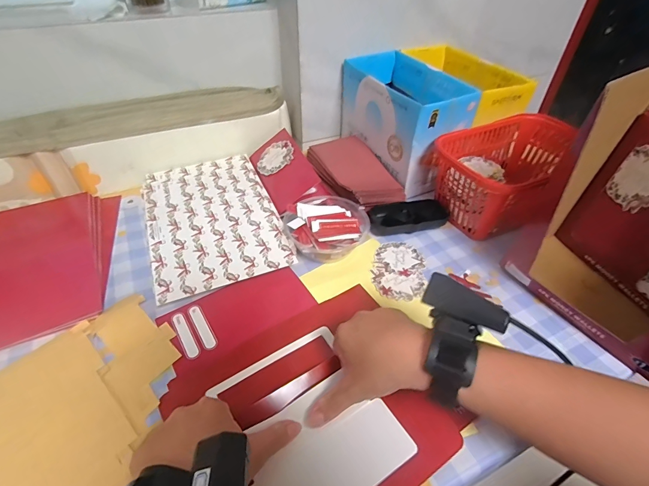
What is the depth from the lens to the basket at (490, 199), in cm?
54.7
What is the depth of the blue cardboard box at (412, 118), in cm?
62.0
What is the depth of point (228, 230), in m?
0.52
